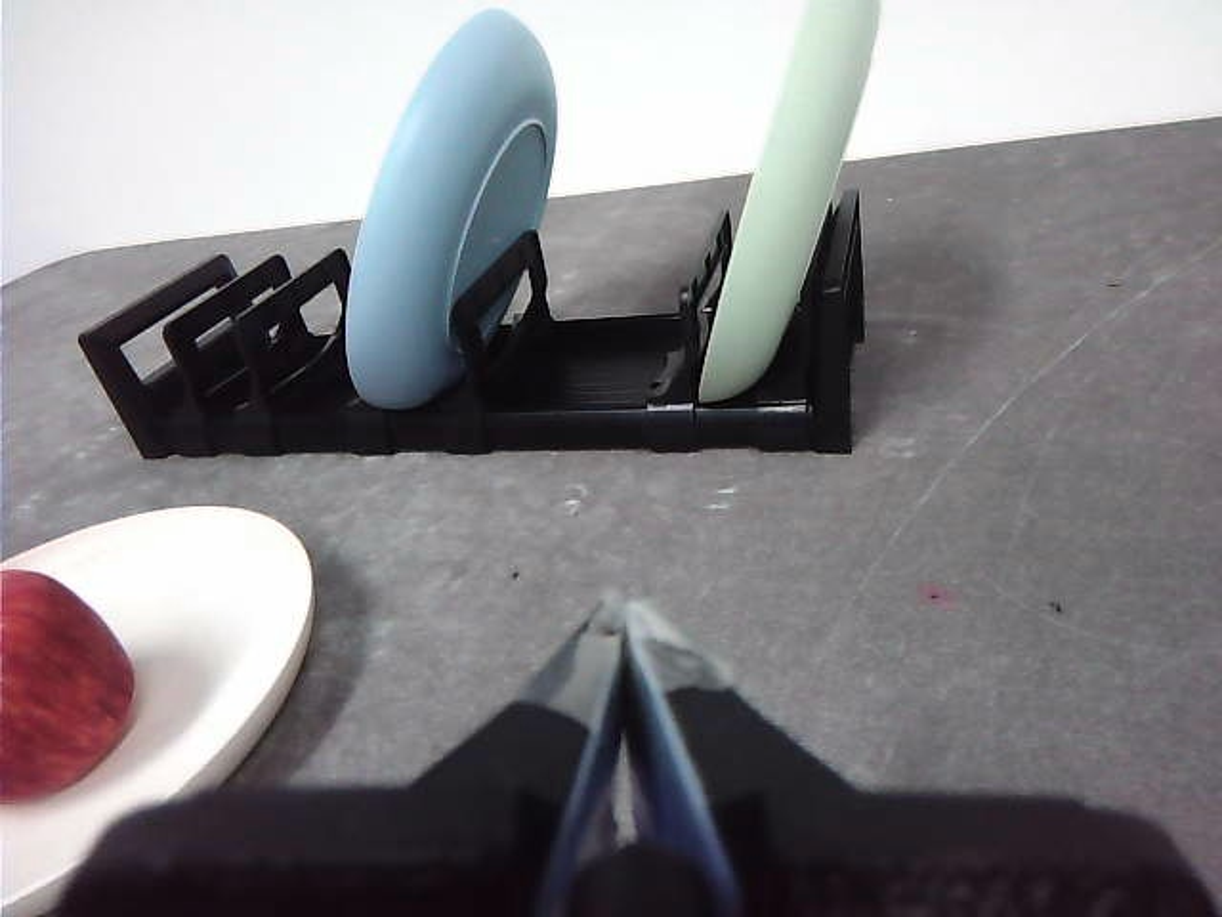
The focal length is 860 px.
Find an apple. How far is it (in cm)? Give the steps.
Position in the image: (56, 709)
Opposite edges: (67, 589), (67, 788)
Apparent size = 788 - 589 = 199 px
Actual size ≈ 6.5 cm
Depth = focal length × actual size / apparent size = 860 × 6.5 / 199 = 28.1 cm
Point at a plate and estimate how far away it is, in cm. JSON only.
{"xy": [210, 612], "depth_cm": 35.6}
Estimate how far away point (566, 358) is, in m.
0.49
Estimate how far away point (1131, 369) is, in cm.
38.5
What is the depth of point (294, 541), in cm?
35.3
